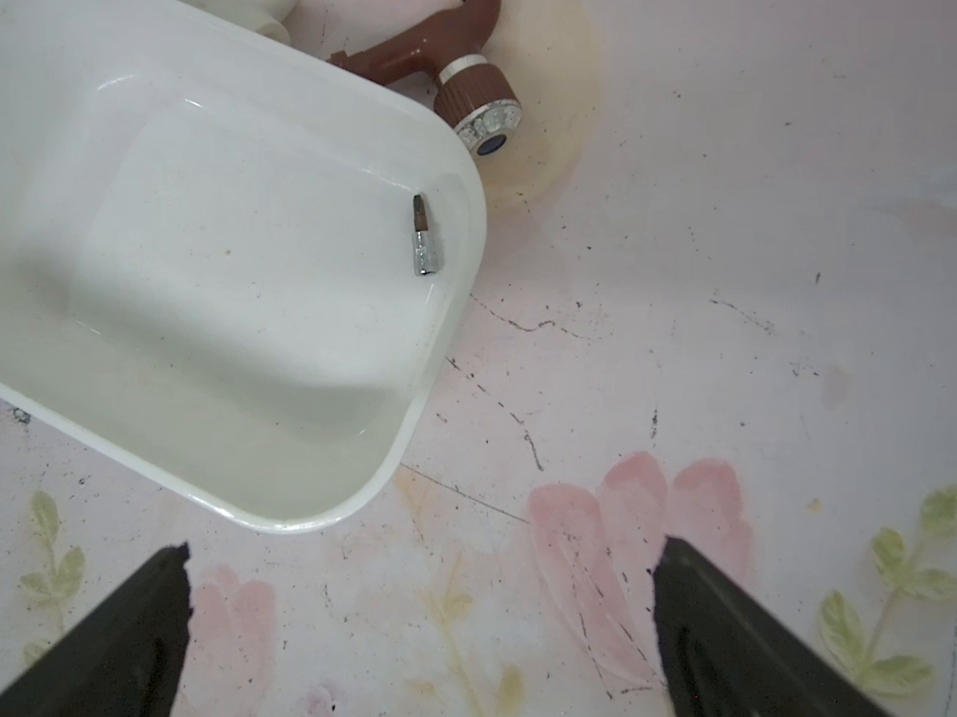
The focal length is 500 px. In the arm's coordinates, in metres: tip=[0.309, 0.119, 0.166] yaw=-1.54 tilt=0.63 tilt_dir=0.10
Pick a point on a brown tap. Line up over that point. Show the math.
Brown tap: pixel (440, 47)
Spot straight below the gripper: (433, 450)
Gap right in the picture: about 0.003 m
Gap up in the picture: about 0.180 m
Picture right, in the arm's axes = (cos(yaw), sin(yaw)) = (cos(-1.54), sin(-1.54)) = (0.031, -1.000)
Picture up, in the arm's axes = (-sin(yaw), cos(yaw)) = (1.000, 0.031)
Move = gap right * picture right + gap up * picture up = 0.003 * (0.031, -1.000) + 0.180 * (1.000, 0.031) = (0.180, 0.003) m
Target = tip + move = (0.309, 0.119) + (0.180, 0.003) = (0.489, 0.122) m
Distance to move = sqrt(0.180^2 + 0.003^2) = 0.180 m
Lined up to begin with (within 0.02 m)? 0.180 >= 0.02, so no
